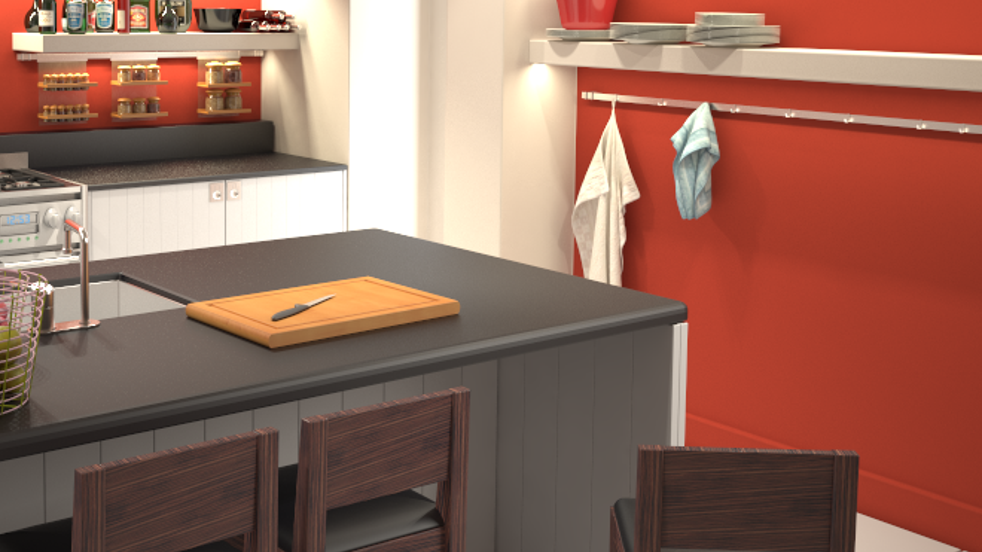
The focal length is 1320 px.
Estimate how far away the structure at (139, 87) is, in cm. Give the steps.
Edges: (139, 55), (139, 120)
Real size: about 32.8 cm
Size in pixels = 120 - 55 = 65 px
Depth = focal length * real size / size in pixels = 1320 * 32.8 / 65 = 666.1 cm
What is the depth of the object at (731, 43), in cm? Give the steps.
Edges: (689, 42), (774, 42)
Real size: about 31.5 cm
Size in pixels = 774 - 689 = 85 px
Depth = focal length * real size / size in pixels = 1320 * 31.5 / 85 = 489.2 cm
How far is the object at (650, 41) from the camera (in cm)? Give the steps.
Edges: (618, 40), (686, 42)
Real size: about 26.8 cm
Size in pixels = sqrt((686 - 618)^2 + (42 - 40)^2) = 68 px
Depth = focal length * real size / size in pixels = 1320 * 26.8 / 68 = 520.2 cm
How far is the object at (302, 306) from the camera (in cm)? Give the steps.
Edges: (271, 320), (333, 294)
Real size: about 16.3 cm
Size in pixels = sqrt((333 - 271)^2 + (320 - 294)^2) = 67 px
Depth = focal length * real size / size in pixels = 1320 * 16.3 / 67 = 321.1 cm
